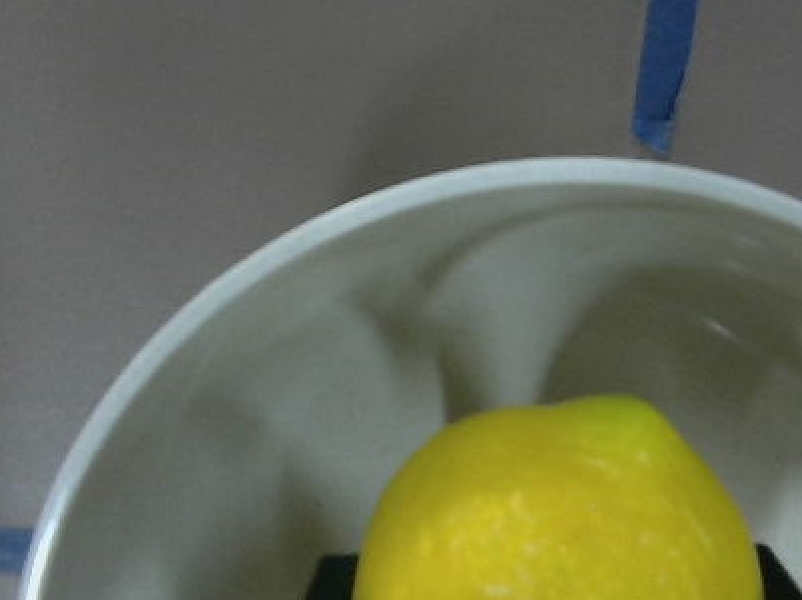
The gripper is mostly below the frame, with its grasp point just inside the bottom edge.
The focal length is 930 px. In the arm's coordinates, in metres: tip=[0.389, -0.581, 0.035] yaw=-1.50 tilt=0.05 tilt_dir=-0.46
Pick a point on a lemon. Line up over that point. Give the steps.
Lemon: pixel (559, 585)
Going straight down, the gripper lands at: (541, 594)
Offset right in the picture: about -0.001 m
Offset up in the picture: about 0.018 m
Picture right, in the arm's axes = (cos(yaw), sin(yaw)) = (cos(-1.50), sin(-1.50)) = (0.071, -0.997)
Picture up, in the arm's axes = (-sin(yaw), cos(yaw)) = (0.997, 0.071)
Move = offset right * picture right + offset up * picture up = -0.001 * (0.071, -0.997) + 0.018 * (0.997, 0.071) = (0.018, 0.002) m
New position = tip + move = (0.389, -0.581) + (0.018, 0.002) = (0.407, -0.579) m
Distance to move = sqrt(0.018^2 + 0.002^2) = 0.018 m
Already lined up (within 0.02 m)? 0.018 < 0.02, so yes
